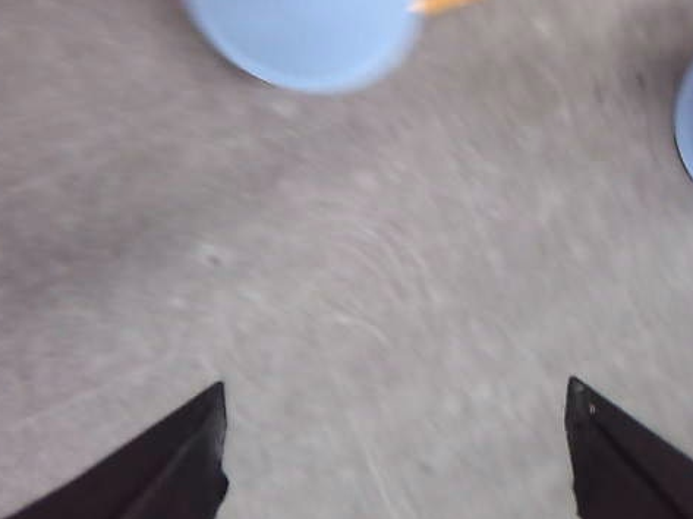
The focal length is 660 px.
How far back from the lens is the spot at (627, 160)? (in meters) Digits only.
0.31
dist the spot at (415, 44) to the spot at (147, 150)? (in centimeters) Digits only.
12
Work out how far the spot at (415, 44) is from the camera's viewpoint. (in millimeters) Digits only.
294
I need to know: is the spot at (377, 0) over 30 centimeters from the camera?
no
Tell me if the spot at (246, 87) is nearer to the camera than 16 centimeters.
no
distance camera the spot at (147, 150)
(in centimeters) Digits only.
27
